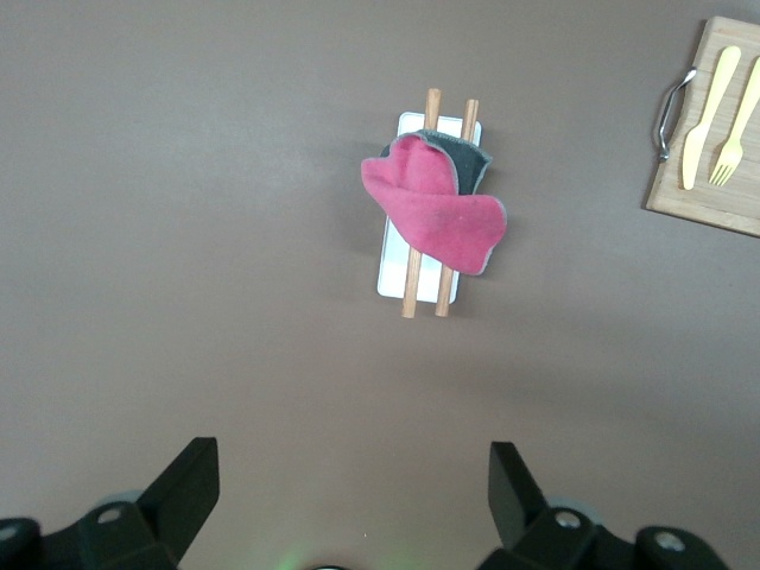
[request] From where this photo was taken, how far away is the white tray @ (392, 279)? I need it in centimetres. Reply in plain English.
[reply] Looking through the camera, the white tray @ (392, 279) is about 61.7 cm away.
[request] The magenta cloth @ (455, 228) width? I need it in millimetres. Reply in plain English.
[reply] From the image, the width of the magenta cloth @ (455, 228) is estimated at 83 mm.
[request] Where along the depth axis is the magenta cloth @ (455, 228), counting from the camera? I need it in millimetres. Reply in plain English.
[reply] The z-distance from the camera to the magenta cloth @ (455, 228) is 496 mm.
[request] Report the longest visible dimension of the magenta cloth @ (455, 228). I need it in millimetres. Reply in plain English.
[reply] The longest measurement of the magenta cloth @ (455, 228) is around 166 mm.
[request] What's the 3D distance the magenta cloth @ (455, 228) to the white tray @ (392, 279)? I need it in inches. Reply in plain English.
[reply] Measured point to point, the magenta cloth @ (455, 228) and the white tray @ (392, 279) are 5.8 in apart.
